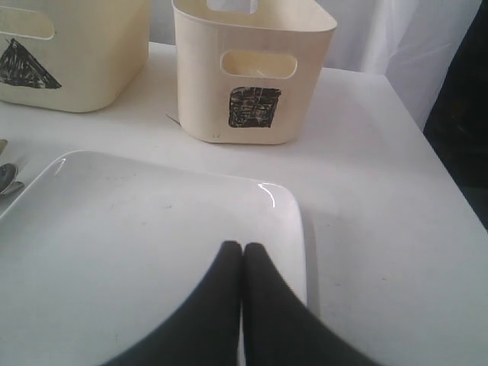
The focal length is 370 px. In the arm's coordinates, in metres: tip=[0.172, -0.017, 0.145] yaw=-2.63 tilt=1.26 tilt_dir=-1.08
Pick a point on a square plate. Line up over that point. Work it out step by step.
Square plate: at (114, 251)
Where the gripper would land: below the picture
Gap right in the picture ≈ -0.088 m
Gap up in the picture ≈ 0.121 m
Picture right, in the arm's axes = (cos(yaw), sin(yaw)) = (cos(-2.63), sin(-2.63)) = (-0.872, -0.490)
Picture up, in the arm's axes = (-sin(yaw), cos(yaw)) = (0.490, -0.872)
Move = gap right · picture right + gap up · picture up = -0.088 · (-0.872, -0.490) + 0.121 · (0.490, -0.872) = (0.136, -0.062) m
Goal = tip + move = (0.172, -0.017) + (0.136, -0.062) = (0.308, -0.079) m
Distance to move = √(0.136² + (-0.062)²) = 0.149 m
Already lined up (within 0.02 m)? 0.149 ≥ 0.02, so no
